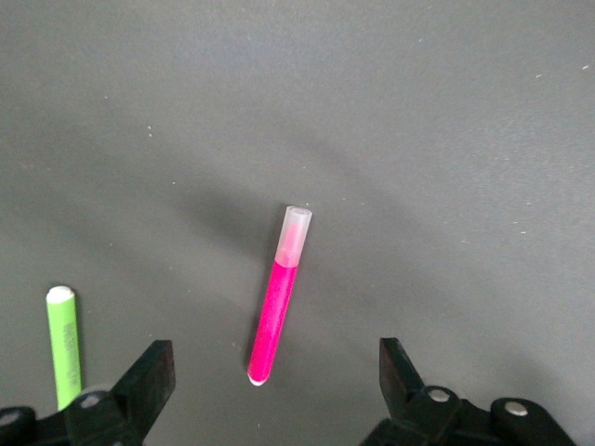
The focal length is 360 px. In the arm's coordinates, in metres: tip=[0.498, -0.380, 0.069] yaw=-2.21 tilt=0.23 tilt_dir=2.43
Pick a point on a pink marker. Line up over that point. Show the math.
Pink marker: at (277, 297)
Where the gripper would land: (285, 295)
Error right in the image ≈ -0.004 m
Error up in the image ≈ -0.002 m
Image right, in the arm's axes = (cos(yaw), sin(yaw)) = (cos(-2.21), sin(-2.21)) = (-0.597, -0.803)
Image up, in the arm's axes = (-sin(yaw), cos(yaw)) = (0.803, -0.597)
Move = error right × image right + error up × image up = -0.004 × (-0.597, -0.803) + (-0.002) × (0.803, -0.597) = (0.001, 0.004) m
Target = tip + move = (0.498, -0.380) + (0.001, 0.004) = (0.499, -0.376) m
Length of the move = √(0.001² + 0.004²) = 0.004 m
Lined up before the move (within 0.02 m)? 0.004 < 0.02, so yes
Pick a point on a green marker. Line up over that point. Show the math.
Green marker: at (64, 345)
Where the gripper would land: (285, 295)
Error right in the image ≈ -0.148 m
Error up in the image ≈ -0.037 m
Image right, in the arm's axes = (cos(yaw), sin(yaw)) = (cos(-2.21), sin(-2.21)) = (-0.597, -0.803)
Image up, in the arm's axes = (-sin(yaw), cos(yaw)) = (0.803, -0.597)
Move = error right × image right + error up × image up = -0.148 × (-0.597, -0.803) + (-0.037) × (0.803, -0.597) = (0.059, 0.141) m
Target = tip + move = (0.498, -0.380) + (0.059, 0.141) = (0.557, -0.239) m
Length of the move = √(0.059² + 0.141²) = 0.153 m
Lined up before the move (within 0.02 m)? 0.153 ≥ 0.02, so no
